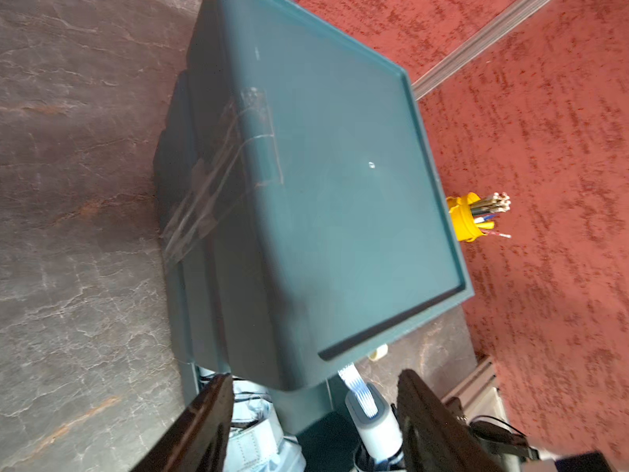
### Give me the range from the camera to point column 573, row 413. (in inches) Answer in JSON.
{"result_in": 22.7}

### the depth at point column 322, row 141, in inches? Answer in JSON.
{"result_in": 6.1}

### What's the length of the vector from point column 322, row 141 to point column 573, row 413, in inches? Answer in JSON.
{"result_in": 31.9}

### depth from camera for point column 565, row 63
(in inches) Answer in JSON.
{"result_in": 22.4}

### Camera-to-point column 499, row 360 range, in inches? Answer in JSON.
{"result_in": 26.8}

